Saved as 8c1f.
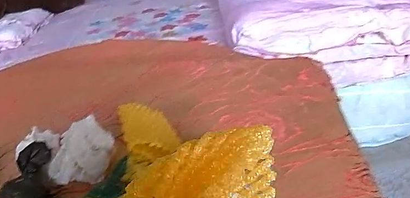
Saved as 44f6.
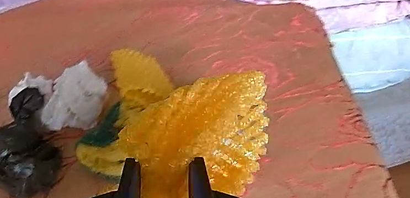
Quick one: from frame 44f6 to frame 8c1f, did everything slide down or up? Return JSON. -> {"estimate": "down"}
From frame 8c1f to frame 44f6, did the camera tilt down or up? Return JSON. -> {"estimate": "down"}
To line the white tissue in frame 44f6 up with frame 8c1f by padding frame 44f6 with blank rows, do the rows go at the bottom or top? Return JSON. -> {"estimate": "top"}
